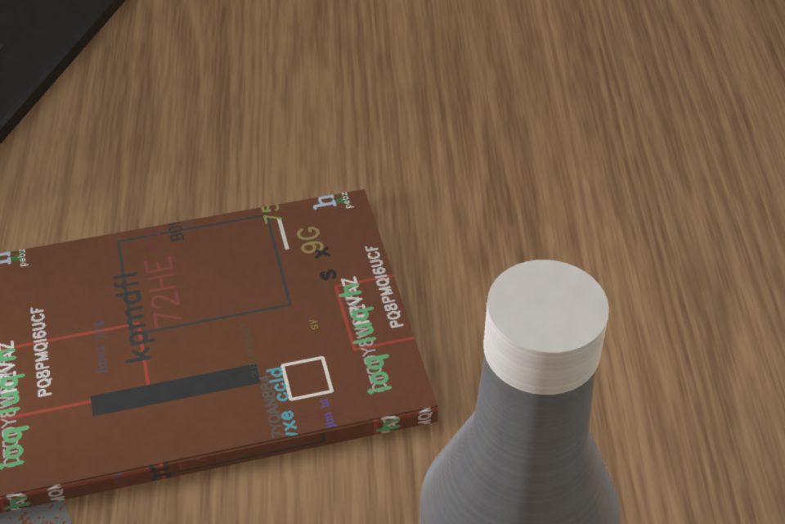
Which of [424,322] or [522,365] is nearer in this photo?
[522,365]

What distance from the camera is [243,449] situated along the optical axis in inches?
21.89

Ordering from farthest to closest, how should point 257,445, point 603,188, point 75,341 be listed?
point 603,188 > point 75,341 > point 257,445

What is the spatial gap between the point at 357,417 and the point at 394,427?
0.02 meters

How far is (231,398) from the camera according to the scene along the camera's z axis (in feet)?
1.88

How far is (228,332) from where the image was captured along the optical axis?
597 millimetres

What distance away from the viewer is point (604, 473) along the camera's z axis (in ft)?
1.23

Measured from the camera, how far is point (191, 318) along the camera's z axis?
1.976 feet

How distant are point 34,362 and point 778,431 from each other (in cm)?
33.3

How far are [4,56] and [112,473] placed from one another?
11.44 inches

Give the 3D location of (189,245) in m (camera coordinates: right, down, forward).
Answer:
(-0.099, -0.008, 0.633)

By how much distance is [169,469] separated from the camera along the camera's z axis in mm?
553

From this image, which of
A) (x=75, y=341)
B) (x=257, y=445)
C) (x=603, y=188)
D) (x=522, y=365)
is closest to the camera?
(x=522, y=365)

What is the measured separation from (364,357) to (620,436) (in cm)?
11.9

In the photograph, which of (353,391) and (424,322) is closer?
(353,391)

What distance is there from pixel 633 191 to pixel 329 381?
0.20 meters

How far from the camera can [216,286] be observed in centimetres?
61.6

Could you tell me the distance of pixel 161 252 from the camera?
0.63 m

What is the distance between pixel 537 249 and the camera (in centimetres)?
64.8

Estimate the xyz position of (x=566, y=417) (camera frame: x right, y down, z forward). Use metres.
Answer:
(0.045, 0.040, 0.335)

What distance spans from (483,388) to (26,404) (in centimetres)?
29.4

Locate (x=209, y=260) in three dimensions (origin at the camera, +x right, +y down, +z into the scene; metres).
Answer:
(-0.088, -0.001, 0.627)

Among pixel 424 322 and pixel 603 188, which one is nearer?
pixel 424 322
